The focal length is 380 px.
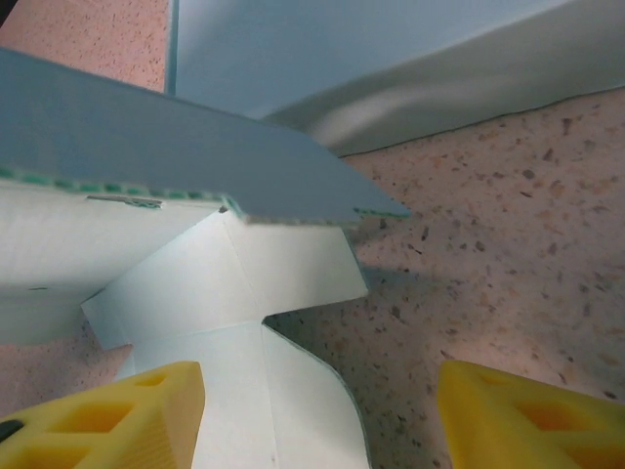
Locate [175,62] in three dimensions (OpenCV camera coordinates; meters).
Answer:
(-0.057, -0.073, 0.157)

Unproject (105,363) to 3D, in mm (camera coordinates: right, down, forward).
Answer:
(-140, 84, 255)

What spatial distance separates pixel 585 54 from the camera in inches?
3.31

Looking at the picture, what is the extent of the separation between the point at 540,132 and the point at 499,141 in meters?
0.011

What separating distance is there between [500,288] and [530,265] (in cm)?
1.1

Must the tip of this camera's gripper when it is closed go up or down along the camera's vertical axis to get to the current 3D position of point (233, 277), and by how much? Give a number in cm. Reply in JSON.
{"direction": "up", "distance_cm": 2.0}

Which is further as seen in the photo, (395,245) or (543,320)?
(395,245)

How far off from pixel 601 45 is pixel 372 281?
0.293 ft

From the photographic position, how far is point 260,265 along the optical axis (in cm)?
13.1

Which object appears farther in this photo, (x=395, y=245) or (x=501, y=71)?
(x=395, y=245)

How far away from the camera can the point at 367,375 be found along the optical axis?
13.4cm

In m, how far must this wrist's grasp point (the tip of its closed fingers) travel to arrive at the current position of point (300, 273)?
0.038

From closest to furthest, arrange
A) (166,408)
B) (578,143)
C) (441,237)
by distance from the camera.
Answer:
1. (166,408)
2. (578,143)
3. (441,237)

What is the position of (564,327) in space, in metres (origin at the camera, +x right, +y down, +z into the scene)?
(0.066, 0.024, 0.100)

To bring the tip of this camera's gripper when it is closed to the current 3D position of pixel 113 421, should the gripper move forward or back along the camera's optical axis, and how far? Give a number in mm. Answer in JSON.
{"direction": "back", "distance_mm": 20}

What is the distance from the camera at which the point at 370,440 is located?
13.1 cm

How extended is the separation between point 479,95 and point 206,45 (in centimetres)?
10.1

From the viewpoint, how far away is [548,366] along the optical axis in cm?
10.1

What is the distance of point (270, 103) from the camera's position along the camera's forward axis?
0.387ft

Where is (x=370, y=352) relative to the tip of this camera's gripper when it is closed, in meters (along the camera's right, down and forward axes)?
(0.019, 0.005, 0.042)

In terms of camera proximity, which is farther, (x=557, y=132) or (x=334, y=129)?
(x=334, y=129)

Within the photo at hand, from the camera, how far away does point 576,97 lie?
0.103 m

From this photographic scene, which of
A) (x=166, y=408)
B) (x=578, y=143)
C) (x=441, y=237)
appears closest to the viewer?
(x=166, y=408)

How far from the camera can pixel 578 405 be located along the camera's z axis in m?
0.067

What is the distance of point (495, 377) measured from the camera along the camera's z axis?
0.079m

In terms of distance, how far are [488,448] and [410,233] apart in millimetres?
74
